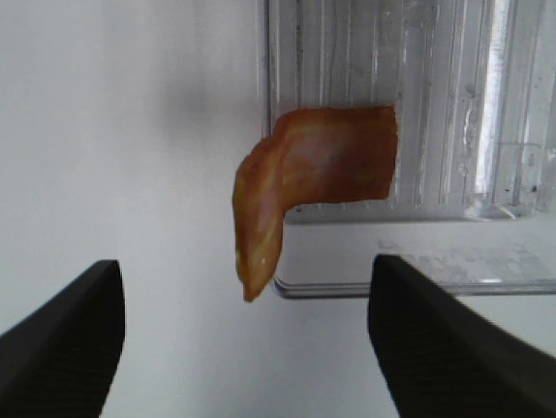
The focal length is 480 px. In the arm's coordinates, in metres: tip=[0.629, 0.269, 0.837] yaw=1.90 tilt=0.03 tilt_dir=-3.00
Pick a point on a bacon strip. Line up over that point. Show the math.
Bacon strip: pixel (324, 162)
Going straight down, the gripper lands at: (242, 258)
Offset right in the image: about 0.037 m
Offset up in the image: about 0.003 m
Image right, in the arm's axes = (cos(yaw), sin(yaw)) = (cos(1.90), sin(1.90)) = (-0.323, 0.946)
Image up, in the arm's axes = (-sin(yaw), cos(yaw)) = (-0.946, -0.323)
Move = offset right * image right + offset up * image up = 0.037 * (-0.323, 0.946) + 0.003 * (-0.946, -0.323) = (-0.015, 0.034) m
Target = tip + move = (0.629, 0.269) + (-0.015, 0.034) = (0.614, 0.303) m
Length of the move = sqrt((-0.015)^2 + 0.034^2) = 0.037 m
Lined up to begin with (within 0.02 m)? 0.037 >= 0.02, so no
